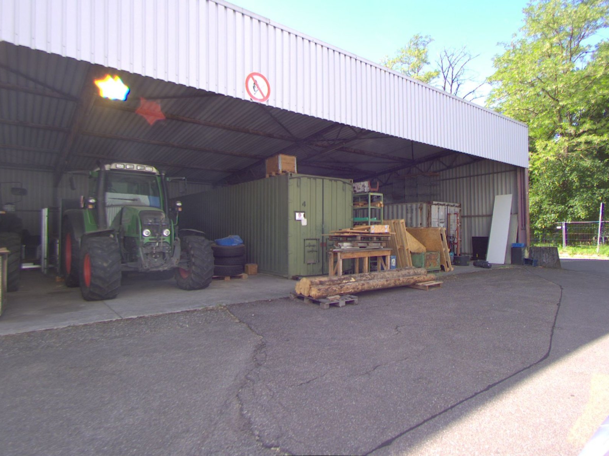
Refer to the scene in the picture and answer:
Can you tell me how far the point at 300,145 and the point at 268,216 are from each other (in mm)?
6307

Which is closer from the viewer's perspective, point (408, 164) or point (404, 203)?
point (404, 203)

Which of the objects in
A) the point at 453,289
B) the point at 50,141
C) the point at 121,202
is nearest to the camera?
the point at 453,289

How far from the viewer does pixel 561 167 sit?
76.7 ft

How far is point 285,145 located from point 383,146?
4.63 metres

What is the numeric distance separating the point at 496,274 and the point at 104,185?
11.0 metres

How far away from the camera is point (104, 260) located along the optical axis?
735 cm

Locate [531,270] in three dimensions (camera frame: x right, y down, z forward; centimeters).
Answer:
(790, 141, 1278)

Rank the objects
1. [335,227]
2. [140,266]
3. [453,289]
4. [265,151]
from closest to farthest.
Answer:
[140,266], [453,289], [335,227], [265,151]

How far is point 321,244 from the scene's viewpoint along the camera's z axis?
11.0 meters

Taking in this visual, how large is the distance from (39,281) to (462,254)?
49.1 ft

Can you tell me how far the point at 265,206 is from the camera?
37.3ft

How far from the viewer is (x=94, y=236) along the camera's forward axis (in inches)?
301

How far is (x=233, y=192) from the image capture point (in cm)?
1311

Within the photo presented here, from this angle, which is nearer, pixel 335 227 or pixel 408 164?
pixel 335 227

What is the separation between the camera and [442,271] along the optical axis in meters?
12.1

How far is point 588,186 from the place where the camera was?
22.3m

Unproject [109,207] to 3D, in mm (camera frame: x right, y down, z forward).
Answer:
(-4588, -476, 9129)

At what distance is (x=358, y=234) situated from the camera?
9.55 metres

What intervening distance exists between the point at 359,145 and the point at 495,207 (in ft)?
21.6

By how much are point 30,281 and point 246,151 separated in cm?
923

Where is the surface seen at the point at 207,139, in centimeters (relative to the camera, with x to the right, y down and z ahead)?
(-382, -338, 1514)

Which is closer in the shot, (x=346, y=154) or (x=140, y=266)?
(x=140, y=266)
